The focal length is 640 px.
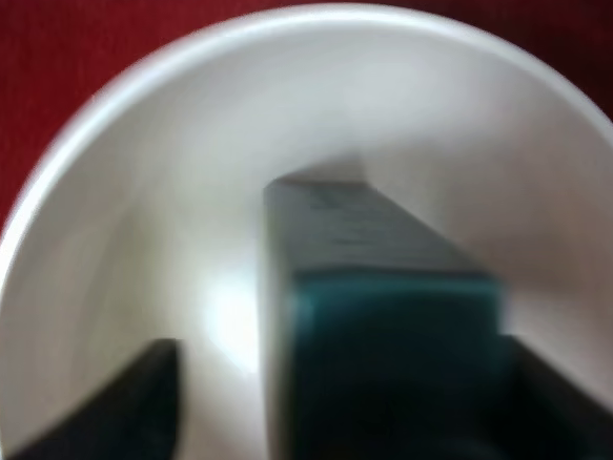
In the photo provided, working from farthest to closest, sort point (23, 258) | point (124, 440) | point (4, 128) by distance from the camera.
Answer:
point (4, 128) > point (23, 258) > point (124, 440)

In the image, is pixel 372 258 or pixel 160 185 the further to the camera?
pixel 160 185

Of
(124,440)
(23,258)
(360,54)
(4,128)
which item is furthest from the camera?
(4,128)

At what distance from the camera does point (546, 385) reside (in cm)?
10.0

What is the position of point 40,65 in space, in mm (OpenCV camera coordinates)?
(-76, -47, 185)

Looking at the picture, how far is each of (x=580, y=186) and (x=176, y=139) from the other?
0.342 feet

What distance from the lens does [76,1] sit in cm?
18.2

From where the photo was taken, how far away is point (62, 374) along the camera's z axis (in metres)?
0.155

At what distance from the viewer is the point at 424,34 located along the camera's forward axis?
5.52 inches

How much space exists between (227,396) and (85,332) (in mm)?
57

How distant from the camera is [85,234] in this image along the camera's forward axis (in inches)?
6.17

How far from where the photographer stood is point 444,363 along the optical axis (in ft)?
0.324

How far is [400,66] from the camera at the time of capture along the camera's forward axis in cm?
16.4

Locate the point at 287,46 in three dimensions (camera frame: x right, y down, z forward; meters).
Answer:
(-0.004, -0.043, 0.150)

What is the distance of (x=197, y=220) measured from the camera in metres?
0.192

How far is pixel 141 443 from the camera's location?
90mm

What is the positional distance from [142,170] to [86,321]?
41mm

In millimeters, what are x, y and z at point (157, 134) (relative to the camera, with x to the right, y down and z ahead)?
(-38, -24, 162)

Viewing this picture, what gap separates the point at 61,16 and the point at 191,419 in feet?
0.429

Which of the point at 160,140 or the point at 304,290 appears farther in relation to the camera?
the point at 160,140

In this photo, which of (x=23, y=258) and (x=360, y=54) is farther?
(x=360, y=54)
